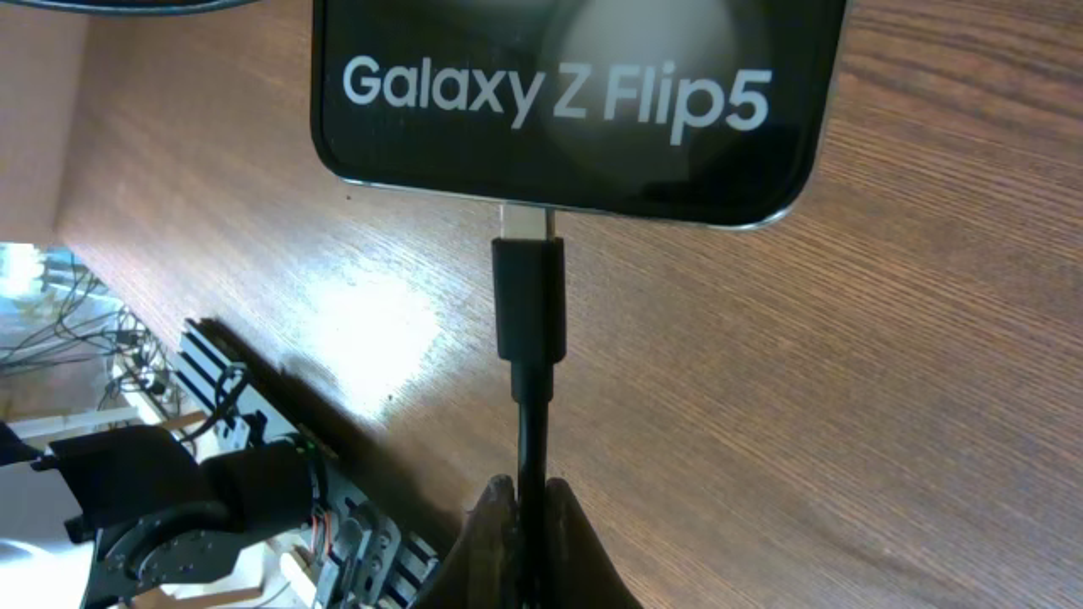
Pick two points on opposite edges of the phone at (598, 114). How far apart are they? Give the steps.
Actual size ≈ 6.9 cm
Opposite edges: (312, 114), (824, 114)
Apparent size = 824 − 312 = 512 px
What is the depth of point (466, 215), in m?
0.352
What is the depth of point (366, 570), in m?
0.358
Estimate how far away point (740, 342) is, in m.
0.268
